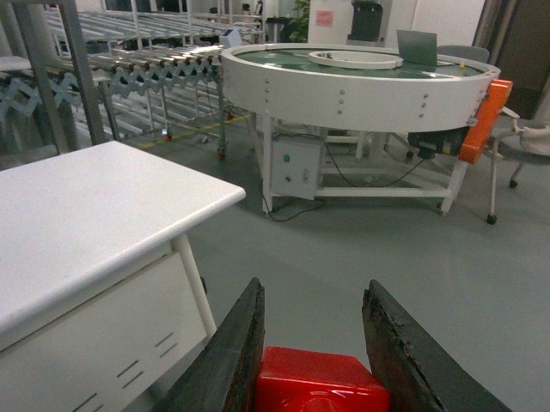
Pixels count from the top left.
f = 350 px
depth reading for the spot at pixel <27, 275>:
48.5cm
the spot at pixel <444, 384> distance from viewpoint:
6.3cm
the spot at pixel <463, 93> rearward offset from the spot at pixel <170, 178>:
88.6cm
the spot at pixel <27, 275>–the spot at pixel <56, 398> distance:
30.0cm
